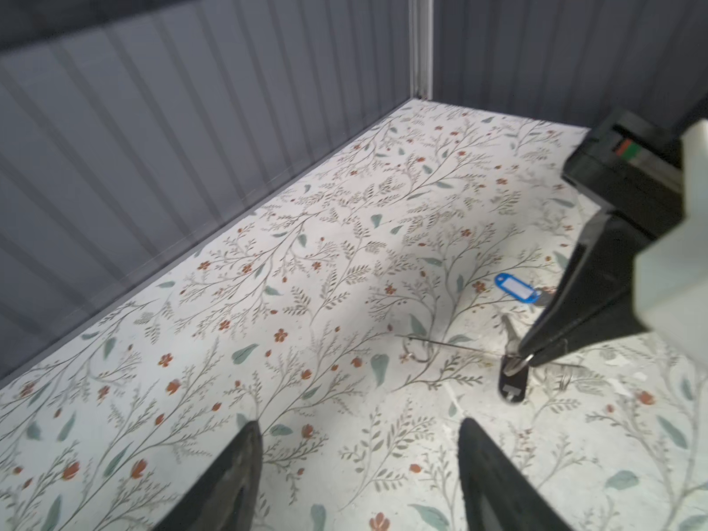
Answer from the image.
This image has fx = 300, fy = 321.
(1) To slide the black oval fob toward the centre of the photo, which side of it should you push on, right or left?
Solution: right
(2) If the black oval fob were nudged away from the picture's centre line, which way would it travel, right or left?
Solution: right
